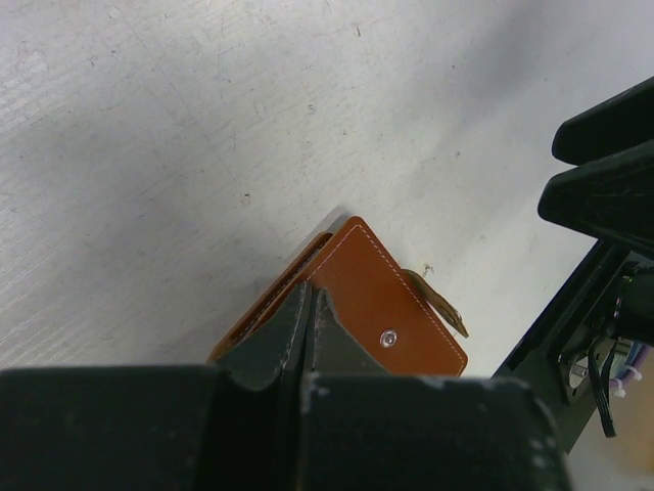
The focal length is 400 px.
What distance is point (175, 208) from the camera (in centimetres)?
13.2

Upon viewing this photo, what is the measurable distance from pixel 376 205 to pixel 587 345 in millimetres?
247

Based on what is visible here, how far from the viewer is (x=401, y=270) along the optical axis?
17.1 cm

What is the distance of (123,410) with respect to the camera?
31 millimetres

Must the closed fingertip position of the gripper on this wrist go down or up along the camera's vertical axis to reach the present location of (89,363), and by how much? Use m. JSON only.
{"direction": "down", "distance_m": 0.019}

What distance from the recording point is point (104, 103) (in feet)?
0.378

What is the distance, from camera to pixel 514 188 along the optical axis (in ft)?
0.773

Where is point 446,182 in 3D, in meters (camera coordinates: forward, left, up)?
(0.202, -0.061, 0.034)

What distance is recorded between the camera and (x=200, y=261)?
140mm

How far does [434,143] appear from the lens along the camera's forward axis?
19.2cm

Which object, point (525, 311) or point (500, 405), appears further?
point (525, 311)

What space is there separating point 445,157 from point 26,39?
16.7 cm

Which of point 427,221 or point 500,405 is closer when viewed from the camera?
point 500,405

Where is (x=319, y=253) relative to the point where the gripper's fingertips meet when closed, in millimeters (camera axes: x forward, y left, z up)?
(4, -3, 16)

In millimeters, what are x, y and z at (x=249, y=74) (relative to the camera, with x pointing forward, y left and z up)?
(137, 26, 60)

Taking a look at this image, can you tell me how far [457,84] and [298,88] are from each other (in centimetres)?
8.9

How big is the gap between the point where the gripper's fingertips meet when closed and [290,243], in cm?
2.3

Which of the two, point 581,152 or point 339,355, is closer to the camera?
point 339,355

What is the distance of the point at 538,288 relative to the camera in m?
0.273

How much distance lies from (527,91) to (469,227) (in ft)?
0.282

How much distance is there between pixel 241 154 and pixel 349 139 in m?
0.048

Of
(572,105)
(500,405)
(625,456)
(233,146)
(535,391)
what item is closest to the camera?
(500,405)

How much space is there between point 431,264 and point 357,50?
0.107 meters

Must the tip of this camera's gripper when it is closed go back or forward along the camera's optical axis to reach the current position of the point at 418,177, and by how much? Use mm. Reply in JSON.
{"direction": "forward", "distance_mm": 41}

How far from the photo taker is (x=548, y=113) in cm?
24.1

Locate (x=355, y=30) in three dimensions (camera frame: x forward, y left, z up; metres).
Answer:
(0.157, -0.012, 0.086)

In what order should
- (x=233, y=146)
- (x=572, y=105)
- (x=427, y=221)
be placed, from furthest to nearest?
(x=572, y=105) → (x=427, y=221) → (x=233, y=146)
